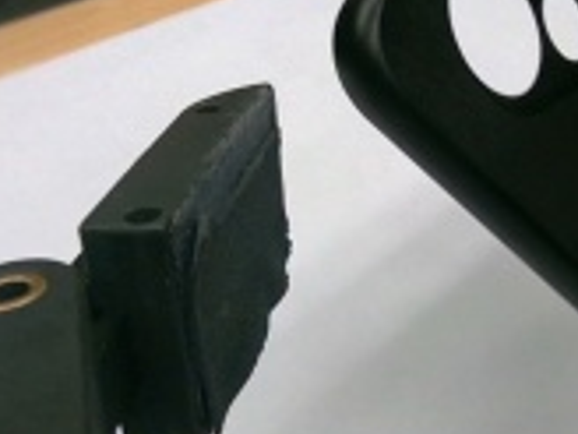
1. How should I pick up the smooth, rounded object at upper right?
Grip it gently by its rounded rim, without squeezing hard enough to bend it.
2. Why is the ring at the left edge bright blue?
It isn't blue; the ring at the left edge is a brassy, tan colour.
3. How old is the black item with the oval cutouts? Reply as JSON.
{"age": null, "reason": "can't be told from the photo"}
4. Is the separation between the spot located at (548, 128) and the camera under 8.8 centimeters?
No
